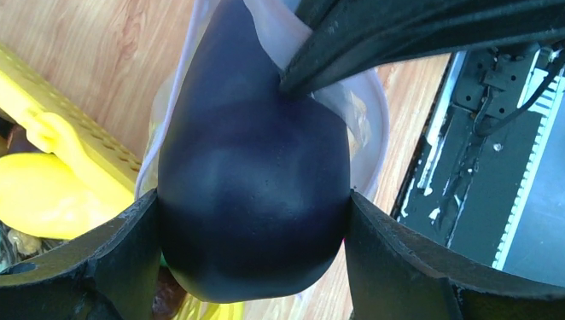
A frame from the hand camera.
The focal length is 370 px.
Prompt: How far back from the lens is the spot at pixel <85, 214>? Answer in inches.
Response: ~9.7 inches.

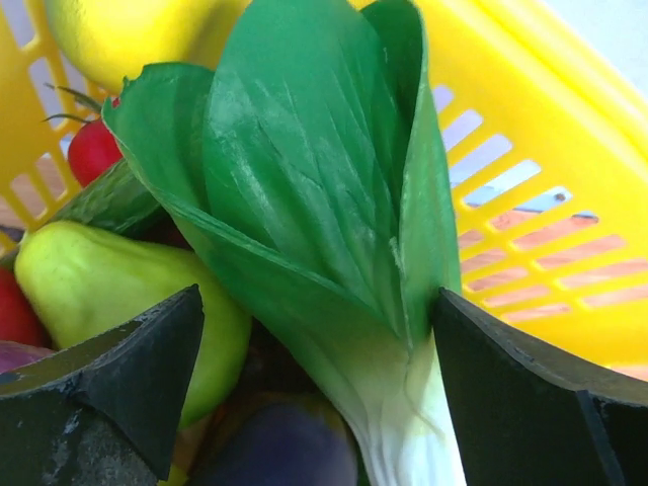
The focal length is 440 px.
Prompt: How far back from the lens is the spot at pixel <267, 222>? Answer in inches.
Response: ~4.5 inches.

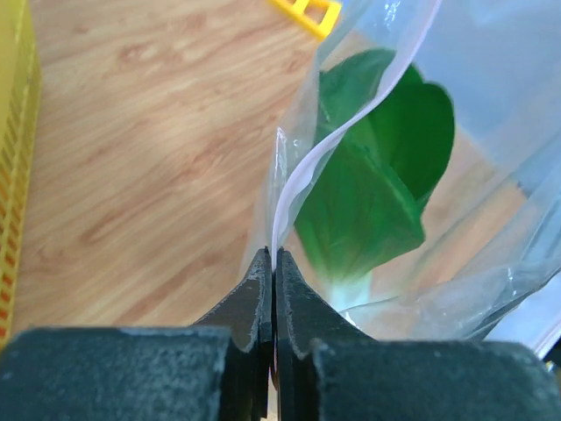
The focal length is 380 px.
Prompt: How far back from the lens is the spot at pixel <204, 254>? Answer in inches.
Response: ~16.7 inches.

